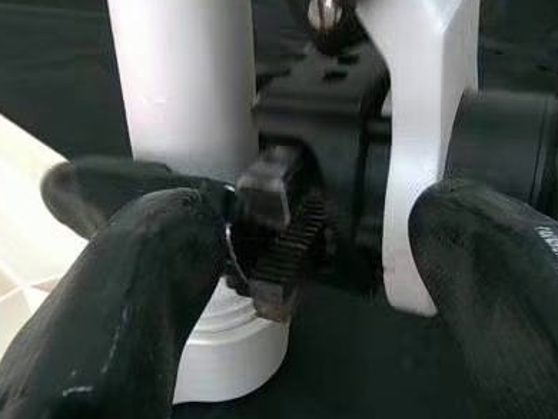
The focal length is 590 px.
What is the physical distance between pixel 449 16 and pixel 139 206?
0.067 metres

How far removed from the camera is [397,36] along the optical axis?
4.29 inches

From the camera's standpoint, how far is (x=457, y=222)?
0.087m

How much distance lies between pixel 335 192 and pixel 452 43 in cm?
3.9

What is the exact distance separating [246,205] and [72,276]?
5.8cm

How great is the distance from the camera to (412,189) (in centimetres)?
12.0

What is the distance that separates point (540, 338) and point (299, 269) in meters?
0.068

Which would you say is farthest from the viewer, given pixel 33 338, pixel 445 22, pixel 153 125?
pixel 153 125

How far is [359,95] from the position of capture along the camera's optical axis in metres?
0.122

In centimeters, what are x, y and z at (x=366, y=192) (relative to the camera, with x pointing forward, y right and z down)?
(12.7, 1.9, -0.4)

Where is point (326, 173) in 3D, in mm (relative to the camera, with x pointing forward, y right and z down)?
(127, 10, -8)

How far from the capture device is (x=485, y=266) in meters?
0.078

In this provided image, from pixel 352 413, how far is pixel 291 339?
3.5 cm

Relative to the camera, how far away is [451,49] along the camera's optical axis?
11.3cm

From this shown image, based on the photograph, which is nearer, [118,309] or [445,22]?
[118,309]

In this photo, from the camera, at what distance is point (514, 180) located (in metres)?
0.116

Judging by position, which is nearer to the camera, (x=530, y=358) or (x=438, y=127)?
(x=530, y=358)

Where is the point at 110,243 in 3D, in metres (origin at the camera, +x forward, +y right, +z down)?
(0.073, -0.021, 0.004)

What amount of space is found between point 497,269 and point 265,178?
5.7 centimetres

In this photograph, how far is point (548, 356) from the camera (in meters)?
0.063

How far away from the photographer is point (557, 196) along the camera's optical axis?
0.116m

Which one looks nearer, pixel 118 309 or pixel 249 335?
pixel 118 309

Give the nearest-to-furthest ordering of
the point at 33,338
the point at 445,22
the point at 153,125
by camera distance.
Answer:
the point at 33,338 → the point at 445,22 → the point at 153,125
